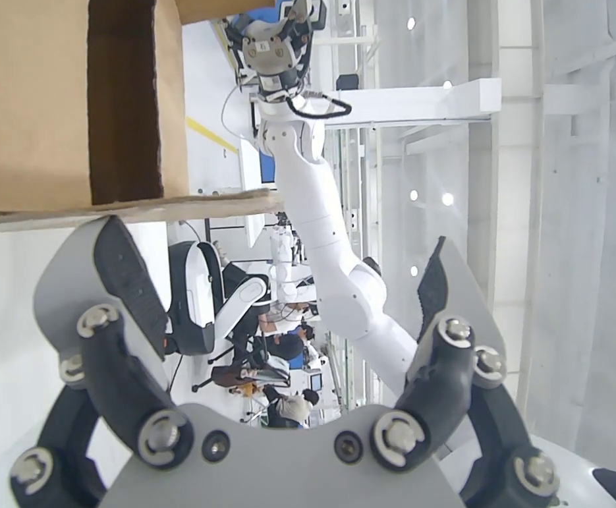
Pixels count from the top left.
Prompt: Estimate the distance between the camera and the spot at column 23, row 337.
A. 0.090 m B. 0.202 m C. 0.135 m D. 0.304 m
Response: D

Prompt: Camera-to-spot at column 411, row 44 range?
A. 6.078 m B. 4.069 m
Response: A

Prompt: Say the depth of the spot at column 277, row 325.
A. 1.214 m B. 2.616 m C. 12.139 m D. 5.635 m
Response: B

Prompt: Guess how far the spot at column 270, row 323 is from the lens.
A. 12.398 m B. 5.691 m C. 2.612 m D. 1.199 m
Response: C

